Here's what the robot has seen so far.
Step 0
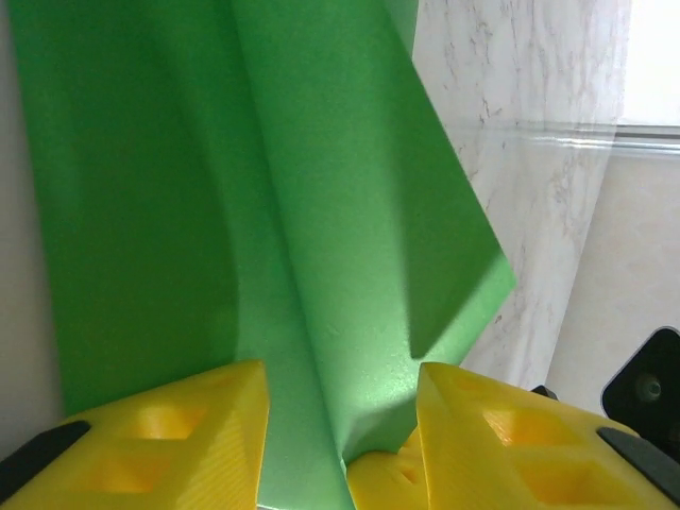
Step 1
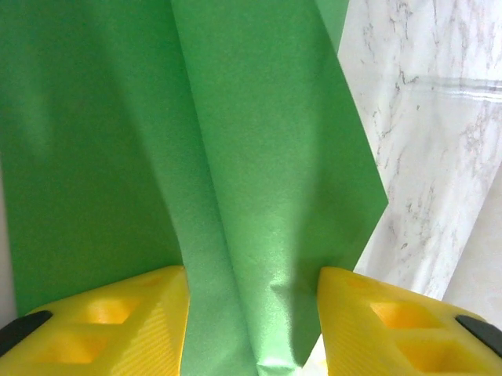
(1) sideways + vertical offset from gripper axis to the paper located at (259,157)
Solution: right 1 mm / up 37 mm
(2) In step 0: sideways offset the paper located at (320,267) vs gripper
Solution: left 6 mm
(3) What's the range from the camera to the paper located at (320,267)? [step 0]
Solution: about 106 mm
